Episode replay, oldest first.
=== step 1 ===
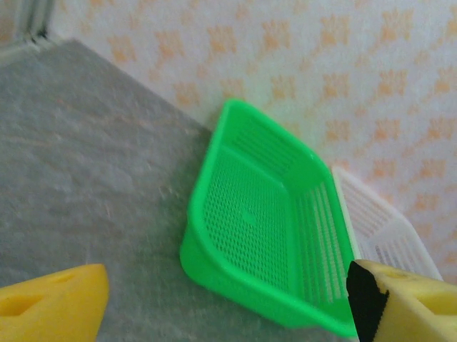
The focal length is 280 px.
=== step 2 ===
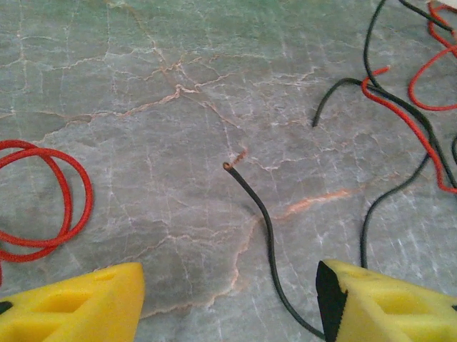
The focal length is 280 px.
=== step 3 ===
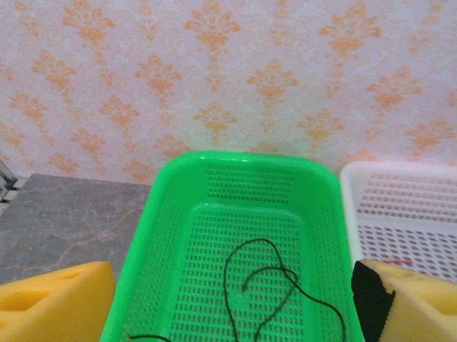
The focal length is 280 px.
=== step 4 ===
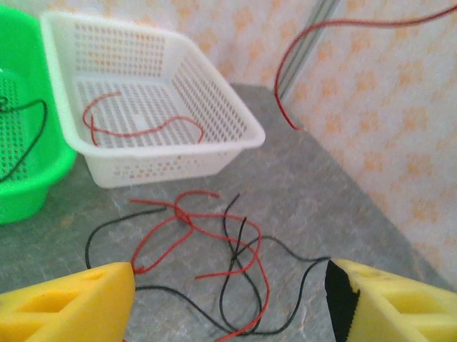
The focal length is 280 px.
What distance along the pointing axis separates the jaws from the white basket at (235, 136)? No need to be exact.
362 mm
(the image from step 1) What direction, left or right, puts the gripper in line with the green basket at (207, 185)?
left
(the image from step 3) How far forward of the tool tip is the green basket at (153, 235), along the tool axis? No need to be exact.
217 mm
